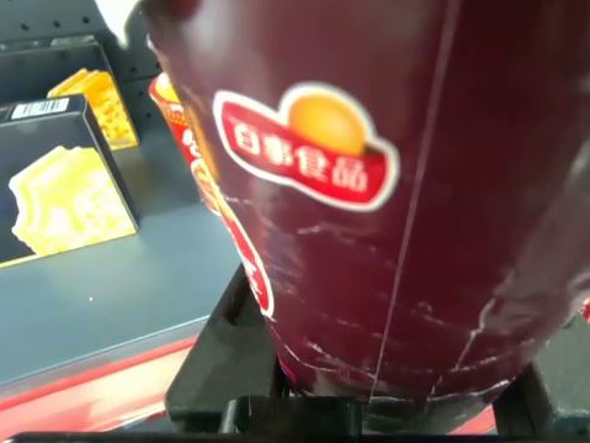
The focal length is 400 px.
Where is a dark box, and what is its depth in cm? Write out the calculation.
Position in the image: (40, 195)
Edge pixels: (9, 105), (46, 254)
Size in pixels = √((46 − 9)² + (254 − 105)²) = 154 px
Physical size ≈ 10.7 cm
Depth = focal length × physical size / size in pixels = 400 × 10.7 / 154 = 27.8 cm
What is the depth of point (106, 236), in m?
0.305
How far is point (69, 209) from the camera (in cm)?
28.0
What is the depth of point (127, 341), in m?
0.249
